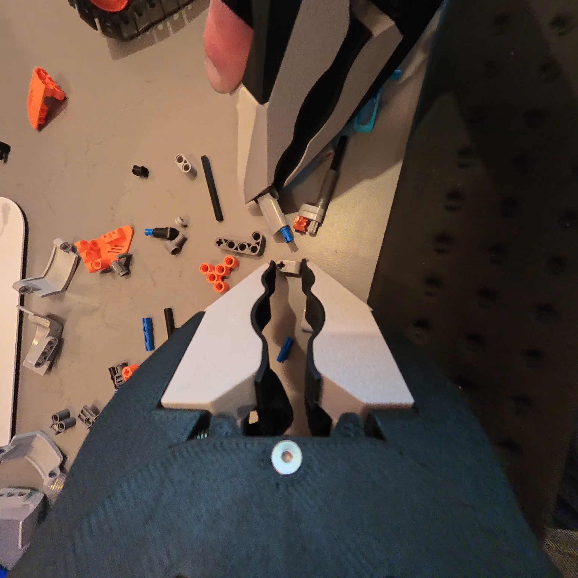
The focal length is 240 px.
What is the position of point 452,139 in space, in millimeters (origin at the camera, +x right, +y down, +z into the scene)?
(81, -74, 120)

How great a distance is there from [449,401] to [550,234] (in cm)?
10.4

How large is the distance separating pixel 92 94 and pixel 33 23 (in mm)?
99

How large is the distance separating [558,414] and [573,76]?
0.497ft

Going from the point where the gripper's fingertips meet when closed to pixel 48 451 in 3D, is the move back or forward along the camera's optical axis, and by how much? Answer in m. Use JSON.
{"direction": "forward", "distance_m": 0.036}

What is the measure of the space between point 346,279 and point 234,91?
0.368ft

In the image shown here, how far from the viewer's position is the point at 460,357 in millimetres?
116

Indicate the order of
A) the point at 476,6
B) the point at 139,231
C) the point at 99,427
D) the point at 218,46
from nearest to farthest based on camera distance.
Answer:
the point at 99,427
the point at 218,46
the point at 476,6
the point at 139,231

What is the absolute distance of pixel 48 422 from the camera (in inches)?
7.59

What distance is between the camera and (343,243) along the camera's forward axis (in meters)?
0.149

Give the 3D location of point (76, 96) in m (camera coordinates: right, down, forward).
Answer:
(-0.173, -0.157, 0.198)

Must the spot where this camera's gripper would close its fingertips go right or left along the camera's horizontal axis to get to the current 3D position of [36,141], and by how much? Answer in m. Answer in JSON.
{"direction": "left", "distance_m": 0.214}

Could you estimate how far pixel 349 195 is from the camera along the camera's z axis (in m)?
0.150

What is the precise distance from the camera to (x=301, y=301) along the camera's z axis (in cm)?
15.4

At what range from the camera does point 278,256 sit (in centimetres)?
15.8

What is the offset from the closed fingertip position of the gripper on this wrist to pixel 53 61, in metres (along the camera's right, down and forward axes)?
(-0.198, -0.176, 0.052)

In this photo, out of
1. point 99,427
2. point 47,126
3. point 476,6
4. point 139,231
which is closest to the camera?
point 99,427

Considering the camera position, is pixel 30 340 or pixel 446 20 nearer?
pixel 446 20

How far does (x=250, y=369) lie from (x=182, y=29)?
0.817 ft

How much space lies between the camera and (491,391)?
0.369ft

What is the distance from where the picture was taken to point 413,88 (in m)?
0.144

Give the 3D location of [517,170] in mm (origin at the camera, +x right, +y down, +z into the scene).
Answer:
(107, -55, 113)

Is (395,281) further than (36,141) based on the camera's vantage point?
No

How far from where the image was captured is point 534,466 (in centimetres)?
10.8

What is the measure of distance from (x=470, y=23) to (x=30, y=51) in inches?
13.15

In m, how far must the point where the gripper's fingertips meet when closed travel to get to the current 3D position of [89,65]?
0.234
